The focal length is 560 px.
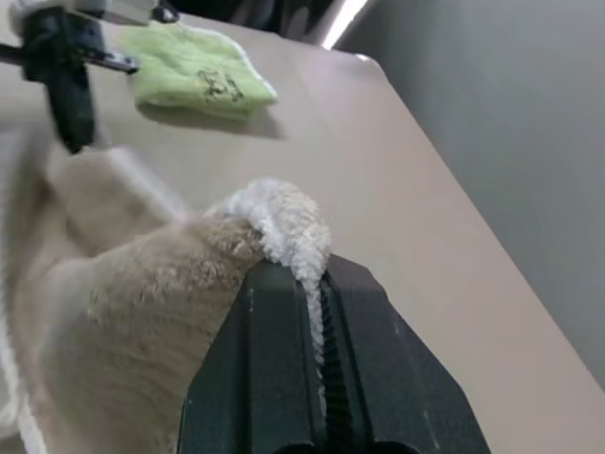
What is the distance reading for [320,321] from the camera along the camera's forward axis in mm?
80

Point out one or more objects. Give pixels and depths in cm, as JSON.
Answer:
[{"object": "white edging", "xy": [284, 219], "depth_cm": 9.4}]

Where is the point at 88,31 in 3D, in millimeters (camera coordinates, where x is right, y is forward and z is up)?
(-151, 377, 139)

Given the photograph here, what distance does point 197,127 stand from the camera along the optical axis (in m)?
0.603

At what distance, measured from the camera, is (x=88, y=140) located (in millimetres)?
373

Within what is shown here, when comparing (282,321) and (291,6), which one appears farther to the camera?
(291,6)

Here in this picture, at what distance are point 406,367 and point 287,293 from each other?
0.019m

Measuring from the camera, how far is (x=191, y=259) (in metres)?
0.107

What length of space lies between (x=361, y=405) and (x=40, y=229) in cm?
39.0

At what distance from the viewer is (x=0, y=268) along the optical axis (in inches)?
14.60

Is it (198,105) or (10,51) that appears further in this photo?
(198,105)

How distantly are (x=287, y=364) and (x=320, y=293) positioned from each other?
0.017m

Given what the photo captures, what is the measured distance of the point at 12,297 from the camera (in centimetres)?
36.3

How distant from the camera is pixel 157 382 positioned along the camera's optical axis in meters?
0.125

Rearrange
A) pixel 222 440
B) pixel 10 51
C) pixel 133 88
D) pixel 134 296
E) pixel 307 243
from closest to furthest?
pixel 222 440 → pixel 307 243 → pixel 134 296 → pixel 10 51 → pixel 133 88

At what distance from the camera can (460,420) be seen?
0.066 meters

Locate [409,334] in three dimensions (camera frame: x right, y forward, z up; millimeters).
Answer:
(14, 76, -14)
